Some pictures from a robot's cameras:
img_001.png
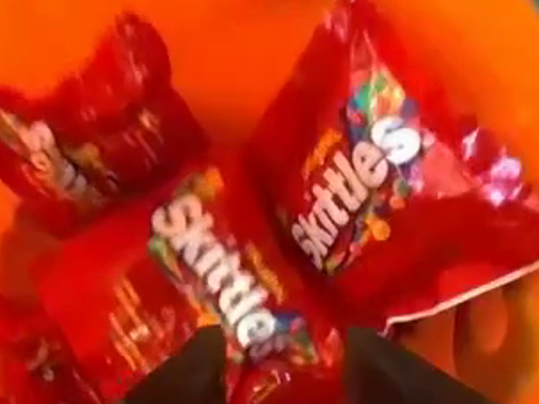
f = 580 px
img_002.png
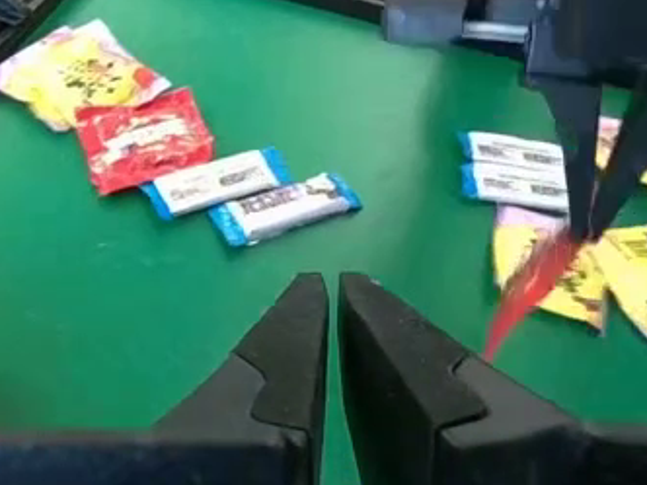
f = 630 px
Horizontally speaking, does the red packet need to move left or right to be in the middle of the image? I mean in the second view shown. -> right
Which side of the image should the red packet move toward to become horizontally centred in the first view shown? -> left
